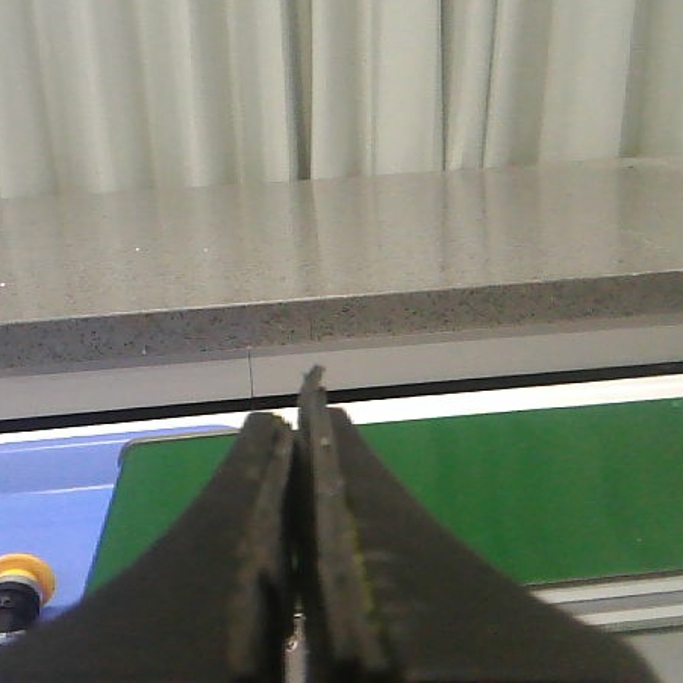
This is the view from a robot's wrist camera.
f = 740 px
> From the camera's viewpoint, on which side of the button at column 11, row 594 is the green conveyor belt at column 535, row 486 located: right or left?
right
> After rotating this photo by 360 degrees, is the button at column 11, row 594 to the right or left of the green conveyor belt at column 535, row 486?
left
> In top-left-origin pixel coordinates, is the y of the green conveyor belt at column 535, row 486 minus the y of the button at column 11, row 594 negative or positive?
negative
